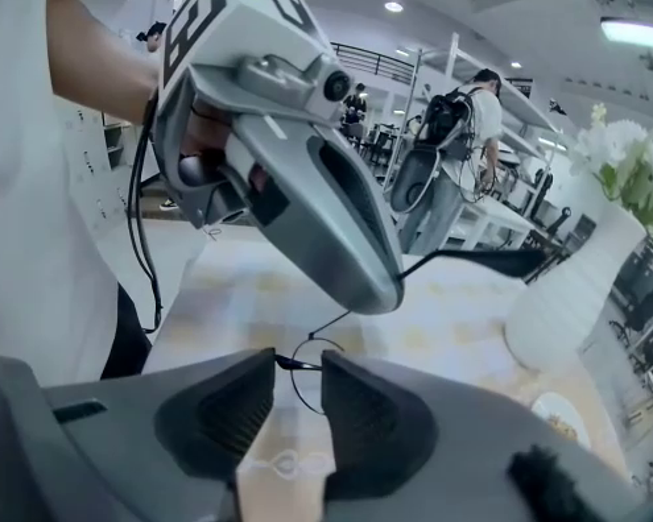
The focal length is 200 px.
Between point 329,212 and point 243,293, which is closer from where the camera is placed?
point 329,212

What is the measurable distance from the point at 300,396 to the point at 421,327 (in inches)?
5.80

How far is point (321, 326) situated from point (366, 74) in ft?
18.993

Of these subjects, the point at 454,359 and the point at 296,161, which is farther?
the point at 454,359

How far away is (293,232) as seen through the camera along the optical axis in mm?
84

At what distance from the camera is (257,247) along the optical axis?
10.07 inches

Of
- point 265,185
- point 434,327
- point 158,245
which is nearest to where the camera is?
point 265,185

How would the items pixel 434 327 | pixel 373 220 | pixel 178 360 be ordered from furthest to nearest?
pixel 434 327 → pixel 178 360 → pixel 373 220

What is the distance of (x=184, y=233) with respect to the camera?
4.582 feet

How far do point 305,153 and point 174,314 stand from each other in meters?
0.181

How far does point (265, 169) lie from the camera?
2.83 inches

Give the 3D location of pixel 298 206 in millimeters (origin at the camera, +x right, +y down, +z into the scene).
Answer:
(-11, -22, 77)

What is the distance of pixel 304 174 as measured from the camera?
7.7 cm

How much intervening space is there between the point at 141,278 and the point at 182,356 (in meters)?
1.401

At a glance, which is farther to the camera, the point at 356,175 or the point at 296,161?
the point at 356,175

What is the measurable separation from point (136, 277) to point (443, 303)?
160.2cm

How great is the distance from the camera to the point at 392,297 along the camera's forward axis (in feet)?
0.307

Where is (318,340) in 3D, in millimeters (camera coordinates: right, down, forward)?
(-6, 72, 173)

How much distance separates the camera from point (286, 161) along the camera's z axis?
0.074 metres

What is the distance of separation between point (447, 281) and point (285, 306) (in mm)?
247

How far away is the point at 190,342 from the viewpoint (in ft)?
0.455

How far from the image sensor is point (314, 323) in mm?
186

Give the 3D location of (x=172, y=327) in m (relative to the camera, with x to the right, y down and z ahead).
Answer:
(-0.136, 0.062, 0.142)
